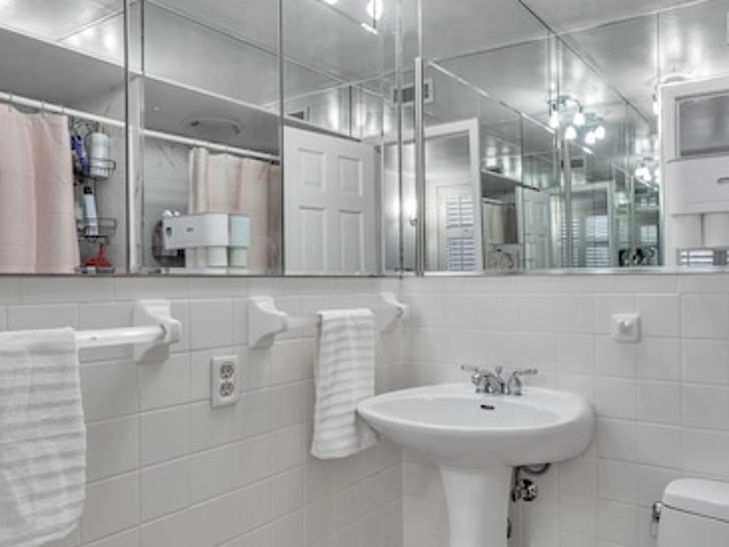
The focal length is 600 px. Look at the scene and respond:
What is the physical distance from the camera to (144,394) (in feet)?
4.24

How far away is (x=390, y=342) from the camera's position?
1912 millimetres

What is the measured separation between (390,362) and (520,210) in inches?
24.6

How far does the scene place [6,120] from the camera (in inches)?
45.8

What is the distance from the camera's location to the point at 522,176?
1.78 meters

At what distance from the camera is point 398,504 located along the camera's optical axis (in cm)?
193

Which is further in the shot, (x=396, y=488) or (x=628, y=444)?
(x=396, y=488)

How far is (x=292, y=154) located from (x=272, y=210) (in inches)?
7.4

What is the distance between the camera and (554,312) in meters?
1.62

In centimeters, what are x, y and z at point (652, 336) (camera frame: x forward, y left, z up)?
(144, -74, -16)

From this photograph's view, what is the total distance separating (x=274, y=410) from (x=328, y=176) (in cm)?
71

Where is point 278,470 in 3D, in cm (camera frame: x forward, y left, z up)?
(155, 21, -50)

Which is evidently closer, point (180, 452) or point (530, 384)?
point (180, 452)

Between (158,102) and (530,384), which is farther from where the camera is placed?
(530,384)

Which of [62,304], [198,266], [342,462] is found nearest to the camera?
[62,304]

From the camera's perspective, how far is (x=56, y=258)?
120 centimetres

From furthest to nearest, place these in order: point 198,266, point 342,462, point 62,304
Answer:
point 342,462
point 198,266
point 62,304

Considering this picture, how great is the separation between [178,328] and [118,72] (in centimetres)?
53

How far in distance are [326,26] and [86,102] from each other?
0.84m

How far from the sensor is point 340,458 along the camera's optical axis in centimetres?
168

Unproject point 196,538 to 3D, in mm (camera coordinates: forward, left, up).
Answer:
(1373, 365, -589)

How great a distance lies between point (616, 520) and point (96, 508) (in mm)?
1222

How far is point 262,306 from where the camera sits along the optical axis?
1495 mm
